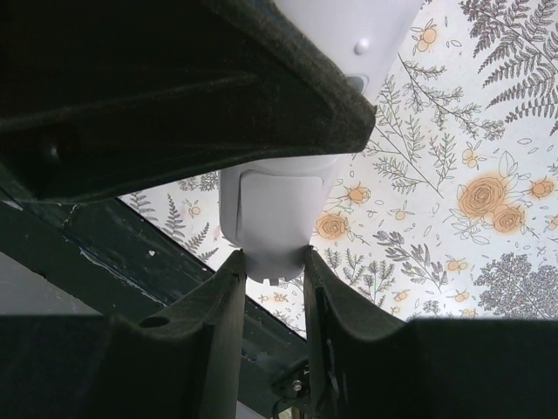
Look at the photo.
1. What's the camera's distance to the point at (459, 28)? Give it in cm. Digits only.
25
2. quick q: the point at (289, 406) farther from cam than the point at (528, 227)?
yes
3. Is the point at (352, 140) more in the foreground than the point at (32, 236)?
yes
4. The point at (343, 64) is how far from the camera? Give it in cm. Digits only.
7
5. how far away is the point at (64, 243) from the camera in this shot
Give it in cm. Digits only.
32
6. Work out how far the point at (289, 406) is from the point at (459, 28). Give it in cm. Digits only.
43
